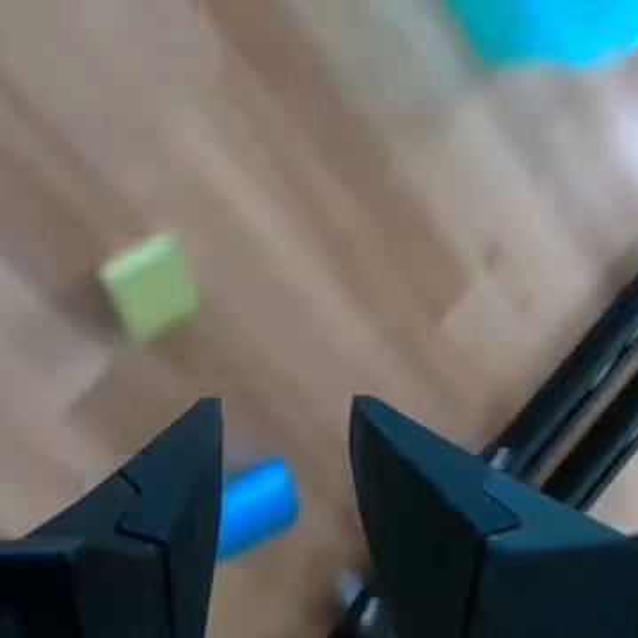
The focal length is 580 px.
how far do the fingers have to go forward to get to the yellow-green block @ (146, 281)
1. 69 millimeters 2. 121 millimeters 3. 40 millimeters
2. 121 millimeters
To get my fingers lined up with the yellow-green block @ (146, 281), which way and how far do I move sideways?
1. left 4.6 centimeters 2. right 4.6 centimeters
1. left 4.6 centimeters
